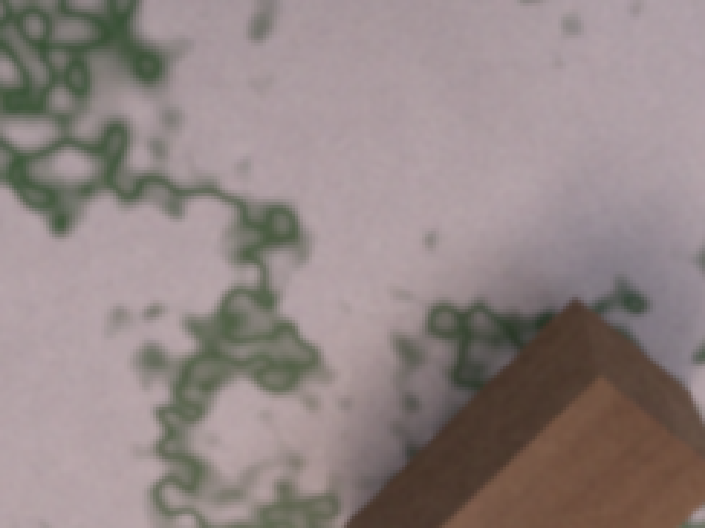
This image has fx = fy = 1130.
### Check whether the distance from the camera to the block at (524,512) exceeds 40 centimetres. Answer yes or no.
No

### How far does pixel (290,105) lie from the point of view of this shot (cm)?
Approximately 18.1 centimetres

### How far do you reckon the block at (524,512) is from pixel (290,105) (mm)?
Approximately 74 millimetres

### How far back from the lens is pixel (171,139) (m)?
Approximately 0.185 metres

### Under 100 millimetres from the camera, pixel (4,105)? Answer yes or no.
No

